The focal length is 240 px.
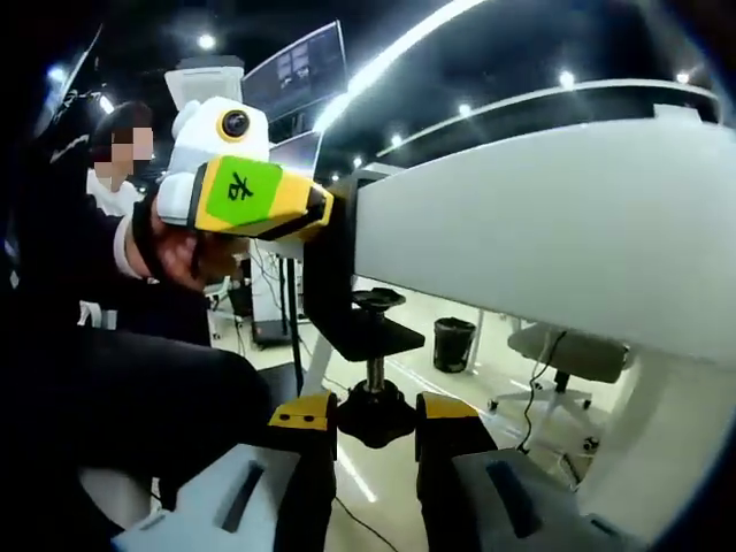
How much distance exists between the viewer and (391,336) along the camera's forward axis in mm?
82

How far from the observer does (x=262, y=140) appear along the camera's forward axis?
140 mm

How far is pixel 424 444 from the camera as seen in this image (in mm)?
64

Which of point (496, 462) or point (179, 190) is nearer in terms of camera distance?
point (496, 462)

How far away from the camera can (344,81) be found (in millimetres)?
635

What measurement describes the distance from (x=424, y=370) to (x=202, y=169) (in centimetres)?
149.6

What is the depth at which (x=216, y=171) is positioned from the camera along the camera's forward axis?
0.061m

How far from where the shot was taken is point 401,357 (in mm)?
1582

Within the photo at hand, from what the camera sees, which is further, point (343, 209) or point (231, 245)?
point (231, 245)

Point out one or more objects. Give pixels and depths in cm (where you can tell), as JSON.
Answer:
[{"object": "threaded screw", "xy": [375, 370], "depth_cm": 9.6}, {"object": "desk", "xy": [518, 219]}, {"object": "black fixture", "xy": [334, 293], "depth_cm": 7.4}, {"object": "round knob", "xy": [375, 415], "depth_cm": 9.3}]

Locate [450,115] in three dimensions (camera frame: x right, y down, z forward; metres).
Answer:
(1.057, -2.444, 2.967)

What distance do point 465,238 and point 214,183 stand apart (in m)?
0.076

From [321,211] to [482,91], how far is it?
11.516 ft

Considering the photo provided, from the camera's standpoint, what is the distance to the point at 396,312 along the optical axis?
8.810 ft

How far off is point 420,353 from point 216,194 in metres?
1.703

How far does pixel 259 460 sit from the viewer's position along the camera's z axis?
0.048 metres

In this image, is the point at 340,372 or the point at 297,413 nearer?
the point at 297,413

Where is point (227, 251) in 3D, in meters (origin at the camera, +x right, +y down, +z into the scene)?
(-0.102, -0.017, 0.138)
